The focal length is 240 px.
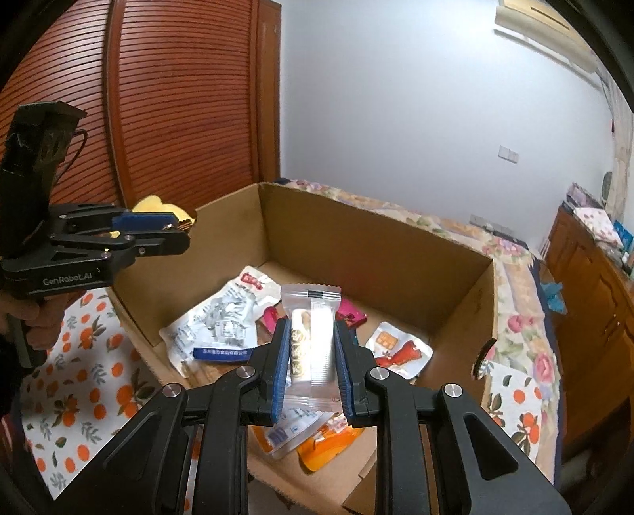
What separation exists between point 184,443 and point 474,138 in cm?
196.2

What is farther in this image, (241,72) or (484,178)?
(484,178)

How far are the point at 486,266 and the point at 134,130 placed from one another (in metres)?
0.939

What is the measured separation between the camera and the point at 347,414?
67 millimetres

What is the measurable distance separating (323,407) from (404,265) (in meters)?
0.183

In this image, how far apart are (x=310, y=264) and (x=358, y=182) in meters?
1.811

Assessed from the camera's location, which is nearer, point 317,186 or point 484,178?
point 317,186

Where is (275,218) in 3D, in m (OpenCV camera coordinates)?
(-0.048, -0.060, 0.328)

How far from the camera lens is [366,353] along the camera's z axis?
0.094m

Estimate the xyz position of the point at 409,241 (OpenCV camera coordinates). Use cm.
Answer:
(10.0, -2.1, 23.2)

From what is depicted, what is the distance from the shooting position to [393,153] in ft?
5.483

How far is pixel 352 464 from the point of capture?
151 mm

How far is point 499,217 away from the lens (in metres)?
1.471

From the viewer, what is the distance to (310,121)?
72.12 inches

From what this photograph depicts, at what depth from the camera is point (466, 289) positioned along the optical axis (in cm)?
21.1

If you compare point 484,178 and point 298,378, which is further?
point 484,178

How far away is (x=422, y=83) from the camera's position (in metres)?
1.248
